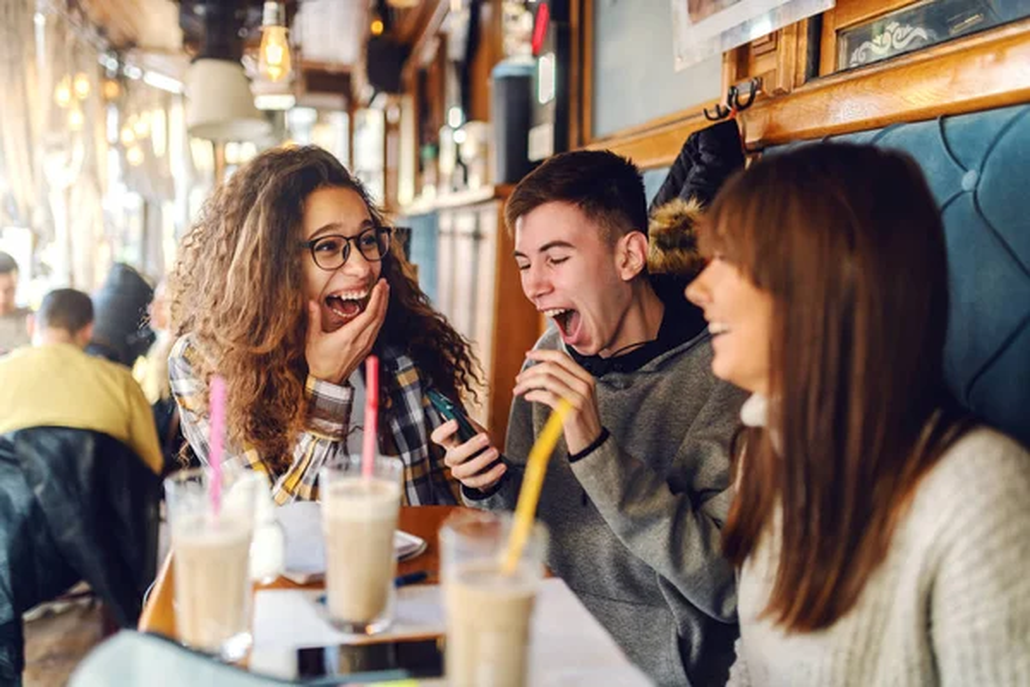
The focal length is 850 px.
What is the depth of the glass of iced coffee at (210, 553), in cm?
95.0
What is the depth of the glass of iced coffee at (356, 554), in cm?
100.6
